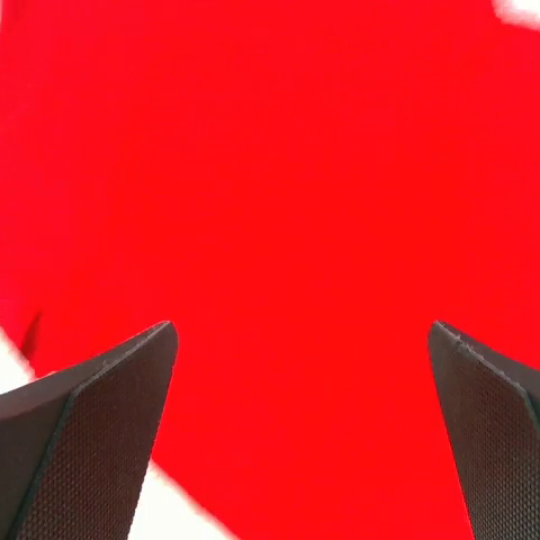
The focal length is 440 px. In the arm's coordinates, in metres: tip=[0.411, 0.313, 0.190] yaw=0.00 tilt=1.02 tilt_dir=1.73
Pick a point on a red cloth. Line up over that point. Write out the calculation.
Red cloth: at (308, 180)
Where the gripper would land: (367, 332)
Error right in the image ≈ -0.042 m
Error up in the image ≈ 0.115 m
Image right, in the arm's axes = (cos(yaw), sin(yaw)) = (cos(0.00), sin(0.00)) = (1.000, 0.000)
Image up, in the arm's axes = (-sin(yaw), cos(yaw)) = (0.000, 1.000)
Move = error right × image right + error up × image up = -0.042 × (1.000, 0.000) + 0.115 × (0.000, 1.000) = (-0.042, 0.115) m
Goal = tip + move = (0.411, 0.313) + (-0.042, 0.115) = (0.369, 0.428) m
Distance to move = √((-0.042)² + 0.115²) = 0.122 m
Already lined up (within 0.02 m)? 0.122 ≥ 0.02, so no
